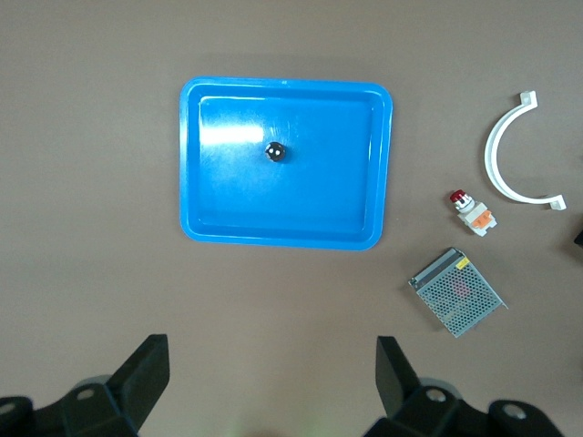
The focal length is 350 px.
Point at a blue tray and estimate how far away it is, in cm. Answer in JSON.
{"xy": [316, 198], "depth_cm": 60.2}
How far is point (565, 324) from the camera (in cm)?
62.5
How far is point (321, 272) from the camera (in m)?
0.625
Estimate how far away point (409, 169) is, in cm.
59.0
